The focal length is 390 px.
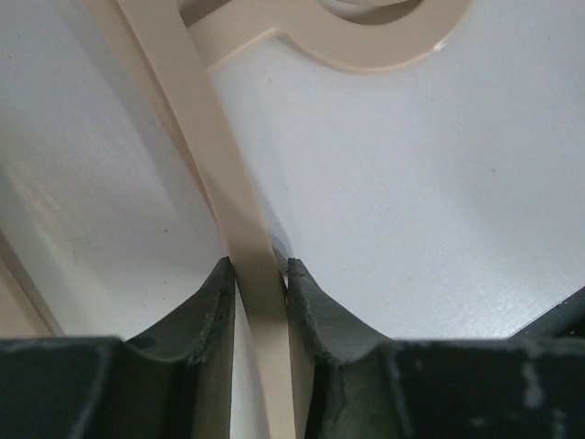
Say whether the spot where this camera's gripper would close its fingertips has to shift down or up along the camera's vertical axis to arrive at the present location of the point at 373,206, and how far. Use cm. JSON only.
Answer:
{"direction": "up", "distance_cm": 2.3}

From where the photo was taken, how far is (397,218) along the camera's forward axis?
0.512ft

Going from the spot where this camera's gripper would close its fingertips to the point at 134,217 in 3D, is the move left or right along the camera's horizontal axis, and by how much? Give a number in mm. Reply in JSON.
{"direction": "left", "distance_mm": 49}

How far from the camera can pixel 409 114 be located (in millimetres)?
151

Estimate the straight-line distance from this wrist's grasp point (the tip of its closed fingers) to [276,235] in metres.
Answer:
0.01

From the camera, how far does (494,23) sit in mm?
148

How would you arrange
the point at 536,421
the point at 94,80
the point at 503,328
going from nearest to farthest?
the point at 536,421, the point at 94,80, the point at 503,328

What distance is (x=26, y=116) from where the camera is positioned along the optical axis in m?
0.14

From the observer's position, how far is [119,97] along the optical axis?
0.14 m

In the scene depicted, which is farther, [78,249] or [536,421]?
[78,249]

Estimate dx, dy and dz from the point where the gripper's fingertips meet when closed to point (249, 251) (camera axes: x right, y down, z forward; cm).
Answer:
(-0.4, -0.7, -1.4)

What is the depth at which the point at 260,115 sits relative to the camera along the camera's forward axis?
147mm

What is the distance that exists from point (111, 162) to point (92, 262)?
4.0cm

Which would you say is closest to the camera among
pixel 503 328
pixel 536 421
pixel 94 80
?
pixel 536 421

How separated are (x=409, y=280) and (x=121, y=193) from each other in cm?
11.7

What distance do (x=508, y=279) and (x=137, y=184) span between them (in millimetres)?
151

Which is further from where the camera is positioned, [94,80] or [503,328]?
[503,328]

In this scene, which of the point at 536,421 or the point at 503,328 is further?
the point at 503,328

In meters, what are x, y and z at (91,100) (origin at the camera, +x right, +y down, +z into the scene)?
(-0.075, -0.044, 0.141)

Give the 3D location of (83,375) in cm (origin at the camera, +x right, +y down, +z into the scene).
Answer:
(-1.9, 1.4, 3.3)

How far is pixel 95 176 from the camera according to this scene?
0.14 meters

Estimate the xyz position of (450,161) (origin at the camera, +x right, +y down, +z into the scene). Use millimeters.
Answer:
(60, -22, 154)

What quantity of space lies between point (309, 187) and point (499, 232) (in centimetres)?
7.7

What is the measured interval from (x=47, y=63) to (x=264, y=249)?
106 millimetres

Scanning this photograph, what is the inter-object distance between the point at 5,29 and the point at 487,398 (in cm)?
18.1

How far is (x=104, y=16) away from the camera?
134mm

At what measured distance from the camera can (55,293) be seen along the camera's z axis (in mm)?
148
